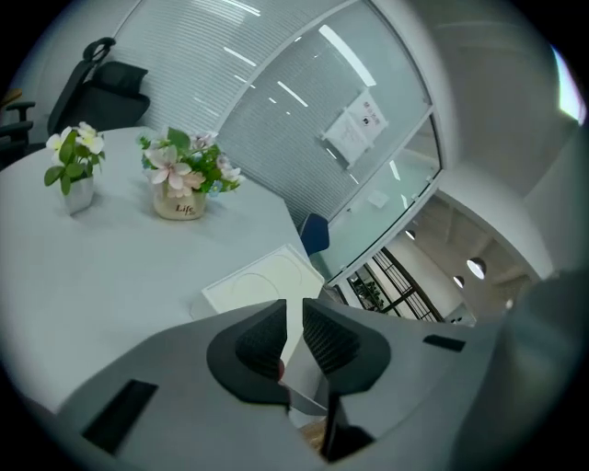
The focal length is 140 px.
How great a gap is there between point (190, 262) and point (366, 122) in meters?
1.215

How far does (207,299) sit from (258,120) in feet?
2.903

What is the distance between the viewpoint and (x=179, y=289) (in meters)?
0.178

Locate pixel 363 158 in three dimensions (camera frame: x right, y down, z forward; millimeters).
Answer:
(545, -585, 939)

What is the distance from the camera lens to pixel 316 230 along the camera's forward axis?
40.10 inches

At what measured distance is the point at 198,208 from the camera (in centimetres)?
29.3

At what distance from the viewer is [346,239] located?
2039mm

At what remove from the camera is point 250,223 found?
470mm

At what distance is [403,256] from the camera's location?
3.943 metres

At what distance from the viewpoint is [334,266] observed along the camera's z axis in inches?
80.52

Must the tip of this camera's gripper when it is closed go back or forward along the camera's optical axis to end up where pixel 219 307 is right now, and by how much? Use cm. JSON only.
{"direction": "forward", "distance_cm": 3.0}

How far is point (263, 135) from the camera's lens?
2.321 ft

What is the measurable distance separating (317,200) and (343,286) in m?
1.622

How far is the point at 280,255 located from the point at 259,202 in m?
0.415

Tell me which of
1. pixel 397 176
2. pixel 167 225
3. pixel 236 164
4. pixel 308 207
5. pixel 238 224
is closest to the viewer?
pixel 167 225

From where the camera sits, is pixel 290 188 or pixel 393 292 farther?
pixel 393 292

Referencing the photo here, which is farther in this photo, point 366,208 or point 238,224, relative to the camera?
point 366,208

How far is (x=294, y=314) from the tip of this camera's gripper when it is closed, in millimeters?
124

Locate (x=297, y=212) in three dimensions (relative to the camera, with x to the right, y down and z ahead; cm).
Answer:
(3.8, -16.7, 110.9)

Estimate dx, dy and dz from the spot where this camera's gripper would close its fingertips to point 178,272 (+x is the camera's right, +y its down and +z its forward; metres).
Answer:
(-0.205, 0.014, 0.085)

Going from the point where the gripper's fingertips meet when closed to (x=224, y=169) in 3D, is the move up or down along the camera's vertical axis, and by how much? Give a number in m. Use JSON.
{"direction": "up", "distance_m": 0.187}

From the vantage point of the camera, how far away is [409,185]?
152.5cm

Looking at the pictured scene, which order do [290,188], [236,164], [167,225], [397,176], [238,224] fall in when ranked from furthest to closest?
[397,176]
[290,188]
[236,164]
[238,224]
[167,225]

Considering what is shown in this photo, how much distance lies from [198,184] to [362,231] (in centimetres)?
203.4

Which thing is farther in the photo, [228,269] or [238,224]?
[238,224]

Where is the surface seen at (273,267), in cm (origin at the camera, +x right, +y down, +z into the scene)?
(-3.7, 6.5, 26.4)

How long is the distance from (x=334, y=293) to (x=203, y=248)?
6.812 feet
